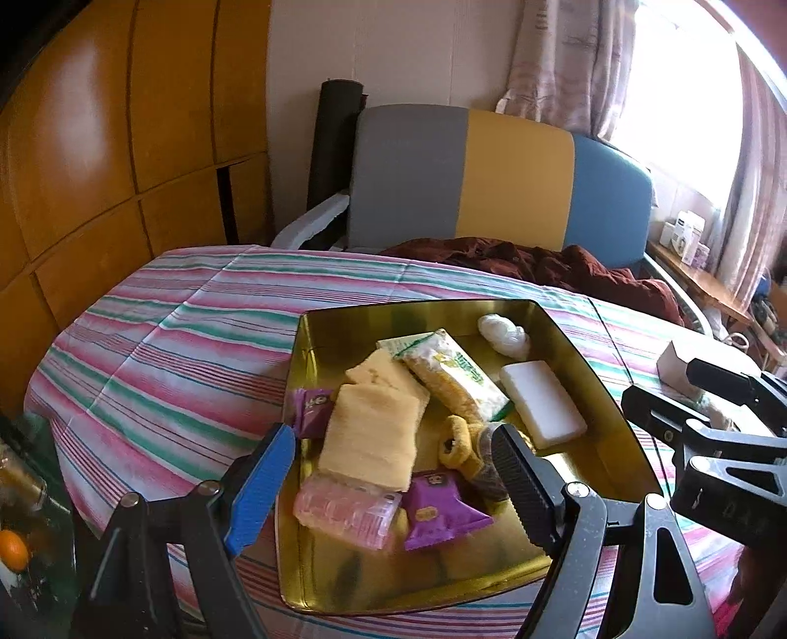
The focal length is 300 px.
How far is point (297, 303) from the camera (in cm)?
40.8
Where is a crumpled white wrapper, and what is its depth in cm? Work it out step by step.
Position in the image: (504, 334)
Edge pixels: (495, 351), (513, 322)
Size in pixels = sqrt((513 - 495)^2 + (351 - 322)^2) = 34 px
True size ≈ 3.7 cm
Depth = focal length * true size / size in pixels = 300 * 3.7 / 34 = 32.6 cm
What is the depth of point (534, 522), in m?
0.068
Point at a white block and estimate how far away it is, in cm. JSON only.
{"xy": [541, 403], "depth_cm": 25.7}
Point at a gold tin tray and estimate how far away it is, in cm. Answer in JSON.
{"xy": [418, 310], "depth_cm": 32.7}
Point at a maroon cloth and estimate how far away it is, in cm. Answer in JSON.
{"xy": [541, 266], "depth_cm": 77.6}
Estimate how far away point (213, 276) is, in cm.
47.4
